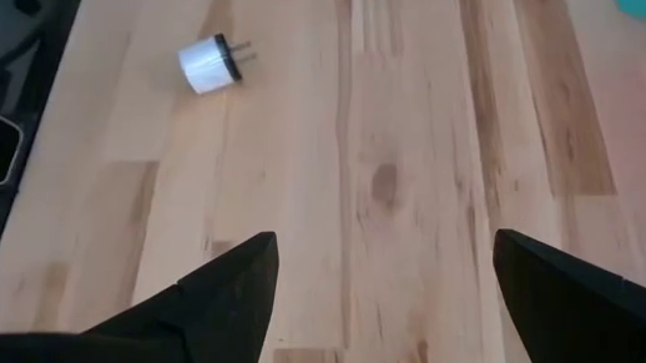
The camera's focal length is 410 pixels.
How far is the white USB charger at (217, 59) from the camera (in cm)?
27.6
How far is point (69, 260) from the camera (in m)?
0.253
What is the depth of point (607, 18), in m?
0.321
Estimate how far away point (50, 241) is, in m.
0.258
